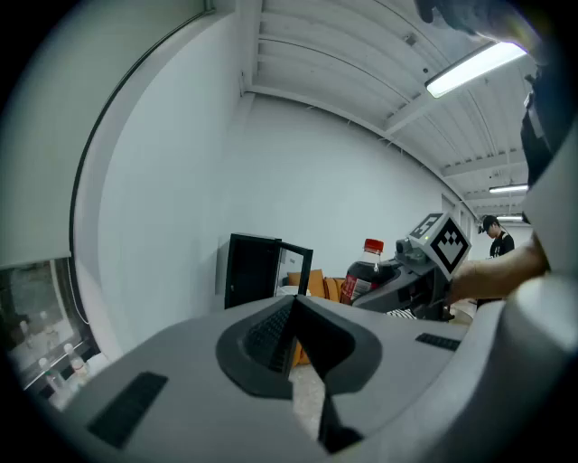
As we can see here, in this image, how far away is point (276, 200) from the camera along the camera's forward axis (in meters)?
1.35

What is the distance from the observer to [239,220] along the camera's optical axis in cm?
128.3

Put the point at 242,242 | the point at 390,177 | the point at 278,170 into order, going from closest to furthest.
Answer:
the point at 242,242
the point at 278,170
the point at 390,177

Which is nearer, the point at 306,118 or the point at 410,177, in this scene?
the point at 306,118

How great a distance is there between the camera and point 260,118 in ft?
4.28

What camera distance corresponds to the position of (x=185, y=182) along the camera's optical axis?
2.458 ft

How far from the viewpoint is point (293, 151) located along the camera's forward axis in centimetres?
138.3

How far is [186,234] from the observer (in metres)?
0.86

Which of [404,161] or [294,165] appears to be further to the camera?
[404,161]

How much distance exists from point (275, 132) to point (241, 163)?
54.0 centimetres

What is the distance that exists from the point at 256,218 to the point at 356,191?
1.22 meters

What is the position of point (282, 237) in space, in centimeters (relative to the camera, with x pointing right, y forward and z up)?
(-8.2, 136.7, -7.2)

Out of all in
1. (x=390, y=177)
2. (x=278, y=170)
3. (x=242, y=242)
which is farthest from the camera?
(x=390, y=177)

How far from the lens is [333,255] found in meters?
1.48

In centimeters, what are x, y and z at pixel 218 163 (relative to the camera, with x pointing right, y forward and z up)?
(-72.3, 119.3, 67.2)

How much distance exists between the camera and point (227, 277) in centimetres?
93.3

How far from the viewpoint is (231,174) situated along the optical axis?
1.25 m

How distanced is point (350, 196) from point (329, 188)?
29.7cm

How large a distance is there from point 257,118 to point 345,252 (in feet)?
6.17

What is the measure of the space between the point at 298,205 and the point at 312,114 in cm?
124.9

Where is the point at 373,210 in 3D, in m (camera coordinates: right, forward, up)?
(1.071, 1.590, 0.259)

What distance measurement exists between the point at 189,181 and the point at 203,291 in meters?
1.02

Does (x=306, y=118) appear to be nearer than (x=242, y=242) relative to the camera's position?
No
